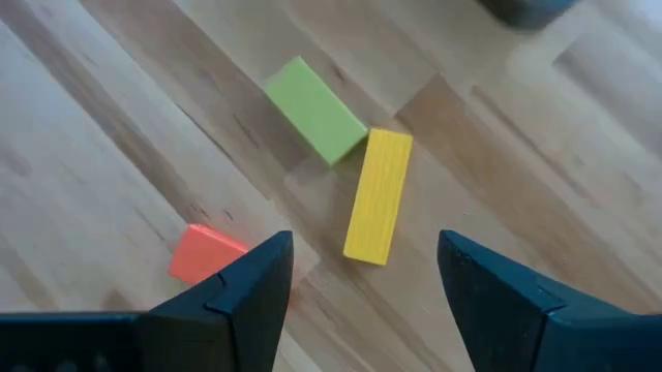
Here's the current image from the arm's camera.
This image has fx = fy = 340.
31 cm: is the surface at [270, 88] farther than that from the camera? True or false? false
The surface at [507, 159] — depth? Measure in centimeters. approx. 19.8 cm
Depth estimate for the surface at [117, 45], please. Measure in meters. approx. 0.215 m
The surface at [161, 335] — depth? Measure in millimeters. approx. 38 mm
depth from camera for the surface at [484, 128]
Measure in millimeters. approx. 200 mm
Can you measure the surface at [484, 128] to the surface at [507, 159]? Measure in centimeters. approx. 2.3 cm
